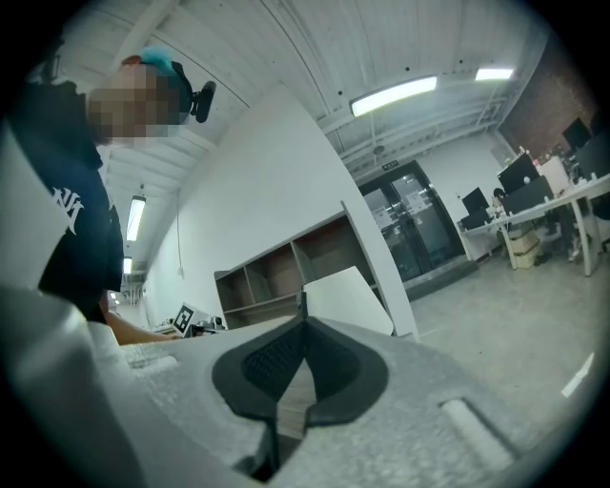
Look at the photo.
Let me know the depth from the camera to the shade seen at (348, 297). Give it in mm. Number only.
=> 289
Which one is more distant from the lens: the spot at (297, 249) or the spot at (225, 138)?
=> spot at (225, 138)
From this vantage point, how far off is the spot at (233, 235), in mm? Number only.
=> 949
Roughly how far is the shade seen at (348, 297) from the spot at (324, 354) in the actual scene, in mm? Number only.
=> 226
